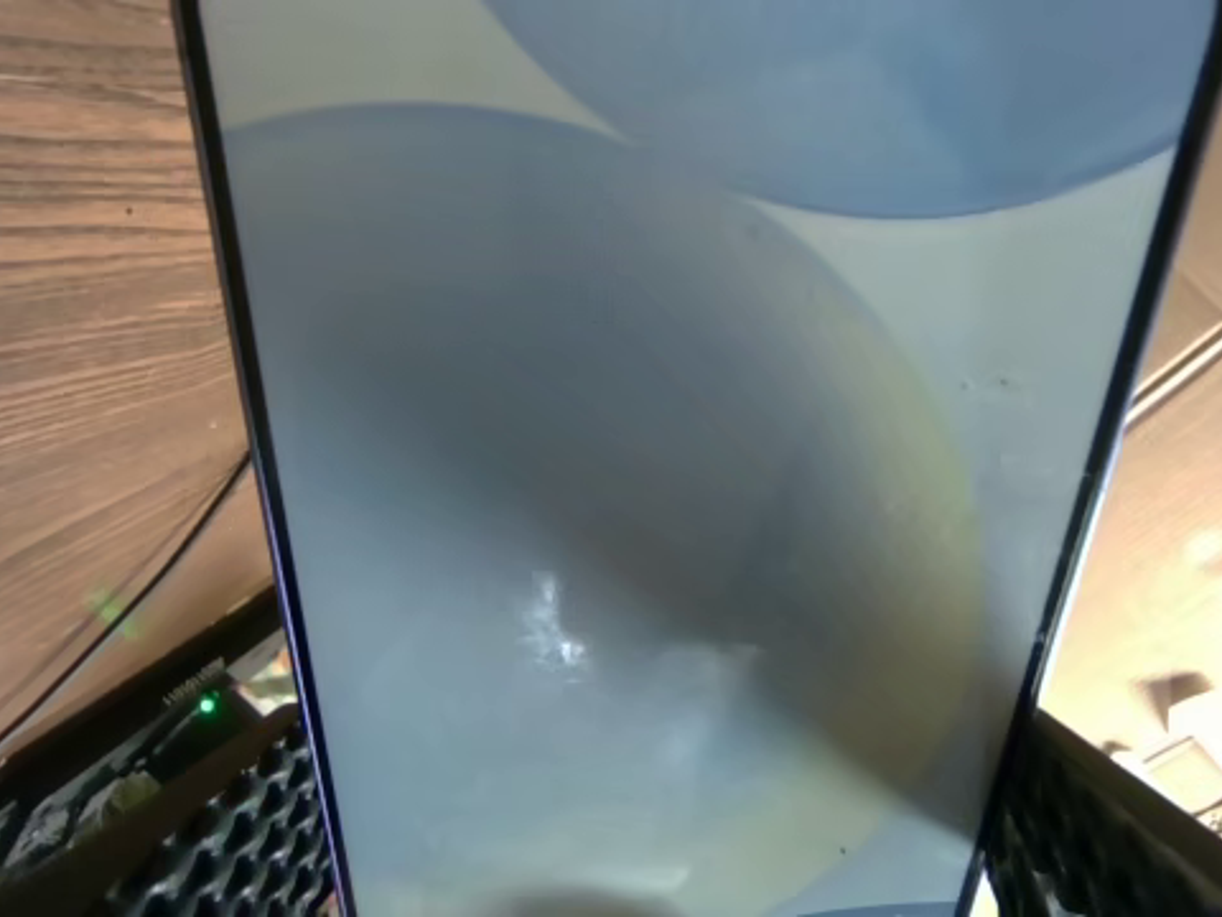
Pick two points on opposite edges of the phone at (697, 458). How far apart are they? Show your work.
Actual span: about 8.0 cm
Opposite edges: (255, 458), (1111, 458)
Span in the image = 1111 - 255 = 856 px
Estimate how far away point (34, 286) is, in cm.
19.1
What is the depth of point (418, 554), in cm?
8.1
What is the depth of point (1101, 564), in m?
0.855
